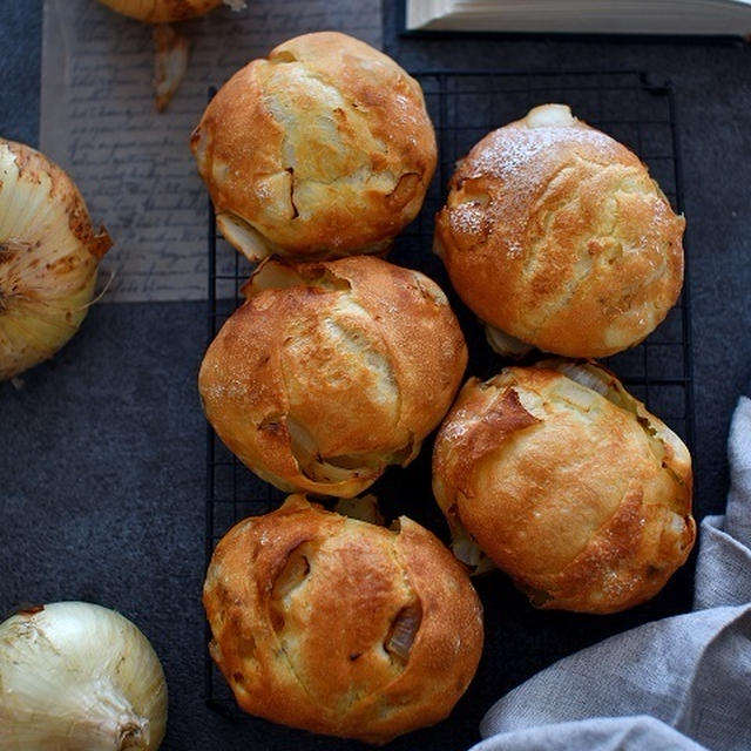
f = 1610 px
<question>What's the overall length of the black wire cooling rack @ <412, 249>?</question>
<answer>Approximately 28cm.</answer>
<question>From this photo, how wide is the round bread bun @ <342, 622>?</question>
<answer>Approximately 9cm.</answer>
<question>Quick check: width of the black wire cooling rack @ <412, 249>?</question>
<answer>Approximately 19cm.</answer>
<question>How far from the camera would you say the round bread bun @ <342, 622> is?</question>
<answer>Approximately 53cm.</answer>
